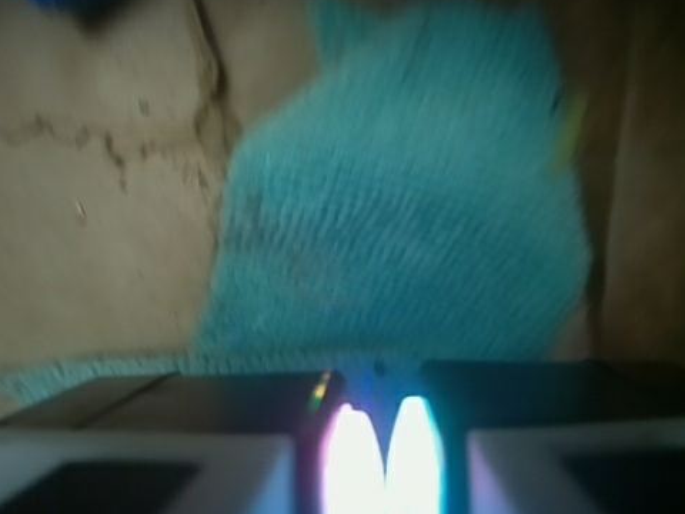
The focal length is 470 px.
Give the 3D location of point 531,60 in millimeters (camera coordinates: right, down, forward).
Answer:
(37, -38, 88)

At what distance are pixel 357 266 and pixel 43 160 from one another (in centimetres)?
7.7

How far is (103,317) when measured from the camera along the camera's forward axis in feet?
0.363

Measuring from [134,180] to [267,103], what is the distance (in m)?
0.036

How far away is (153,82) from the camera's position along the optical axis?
10.2cm

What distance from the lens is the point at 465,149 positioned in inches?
3.49

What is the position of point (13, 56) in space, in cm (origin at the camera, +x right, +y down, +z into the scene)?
(-7.7, -4.6, 10.4)

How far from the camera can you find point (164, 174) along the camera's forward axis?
106 millimetres

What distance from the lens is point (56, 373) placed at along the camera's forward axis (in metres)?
0.113

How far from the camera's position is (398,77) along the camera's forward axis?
3.54 inches

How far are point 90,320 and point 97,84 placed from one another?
54 mm

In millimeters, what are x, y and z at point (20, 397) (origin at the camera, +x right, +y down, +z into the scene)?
(-78, 34, 113)

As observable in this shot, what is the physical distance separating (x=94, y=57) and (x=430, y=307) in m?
0.092

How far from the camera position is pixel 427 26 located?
0.088 m

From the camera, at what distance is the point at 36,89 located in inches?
4.12

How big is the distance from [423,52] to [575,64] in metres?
0.031

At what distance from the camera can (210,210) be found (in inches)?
4.18

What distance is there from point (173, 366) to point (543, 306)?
83 millimetres
